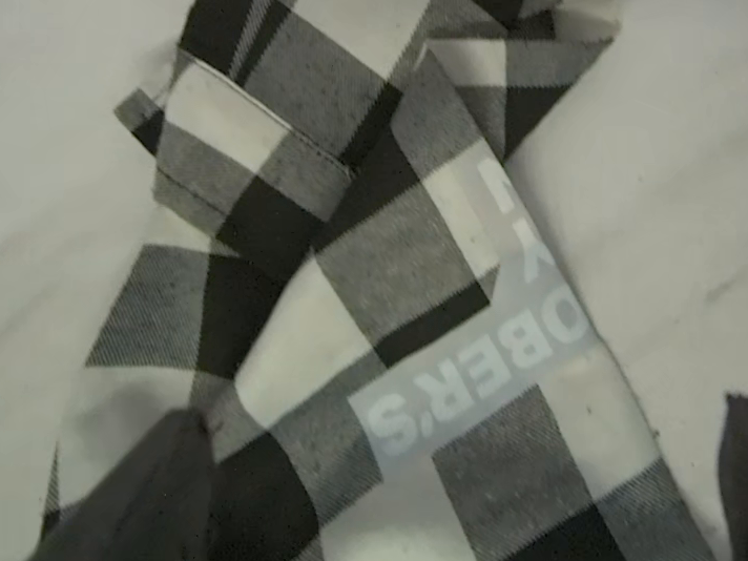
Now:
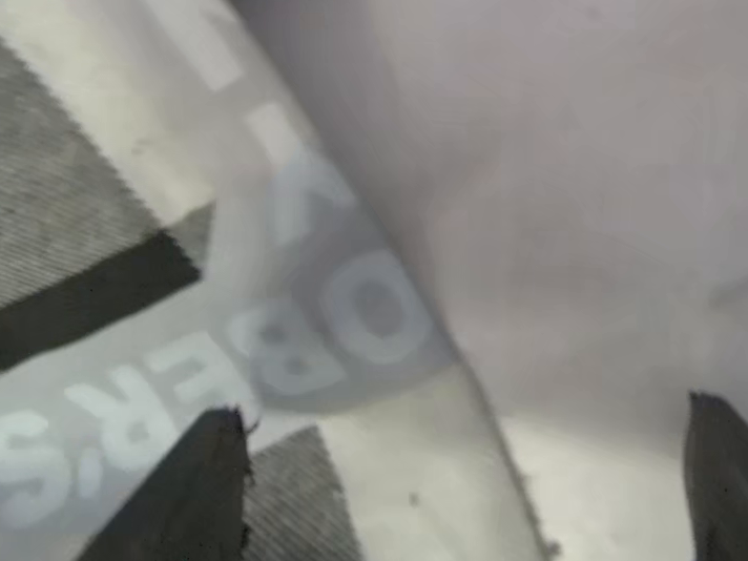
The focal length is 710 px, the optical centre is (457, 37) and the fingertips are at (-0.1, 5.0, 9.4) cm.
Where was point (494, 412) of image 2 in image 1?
[620, 365]
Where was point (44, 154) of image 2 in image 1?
[433, 245]
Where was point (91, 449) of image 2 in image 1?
[426, 412]
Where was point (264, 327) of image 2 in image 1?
[515, 329]
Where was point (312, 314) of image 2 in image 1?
[538, 319]
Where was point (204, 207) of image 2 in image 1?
[494, 267]
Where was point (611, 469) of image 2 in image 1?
[675, 387]
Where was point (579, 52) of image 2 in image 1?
[637, 195]
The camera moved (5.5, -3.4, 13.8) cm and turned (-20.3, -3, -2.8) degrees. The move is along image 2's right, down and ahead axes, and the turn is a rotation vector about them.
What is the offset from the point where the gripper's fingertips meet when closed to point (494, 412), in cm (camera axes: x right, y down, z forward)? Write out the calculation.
Same point in image 1: (620, 365)
Lens distortion: small
Corrected for the turn = (620, 365) rotated by (20.3, 3, 2.8) degrees = (634, 103)
Parallax in y = 103 − 412 = -309 px
Pixels from centre = 103 − 37 = 66 px
Depth = (focal length × move down − pixels from centre × move ahead) ÷ parallax = (710 × (-3.4) − 66 × 13.8) ÷ (-309) = (-2414 − 910.8) ÷ (-309) = -3324.8 ÷ (-309) = 10.8 cm
Right of the camera ≈ 0.6 cm
Down from the camera ≈ 5.3 cm
From the fingertips = (right, down, depth) − fingertips = (0.6, 5.3, 10.8) − (-0.1, 5.0, 9.4) = (0.7, 0.3, 1.4) cm
Would closing now pinch that exact spot? maybe
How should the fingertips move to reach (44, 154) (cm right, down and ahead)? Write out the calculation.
Same point in image 1: (433, 245)
Lens distortion: small
Corrected for the turn = (433, 245) rotated by (20.3, 3, 2.8) degrees = (467, -13)
Parallax in x = 467 − 44 = 423 px
Pixels from centre = 467 − 457 = 10 px
Depth = (focal length × move right − pixels from centre × move ahead) ÷ parallax = (710 × 5.5 − 10 × 13.8) ÷ 423 = (3905 − 138) ÷ 423 = 3767 ÷ 423 = 8.9 cm
Right of the camera = (x − centre x) × depth ÷ focal length = (44 − 457) × 8.9 ÷ 710 = -5.2 cm
Down from the camera = (y − centre y) × depth ÷ focal length = (154 − 37) × 8.9 ÷ 710 = 1.5 cm
From the fingertips = (right, down, depth) − fingertips = (-5.2, 1.5, 8.9) − (-0.1, 5.0, 9.4) = (-5.1, -3.5, -0.5) cm
Would closing now pinch that exact spot? no
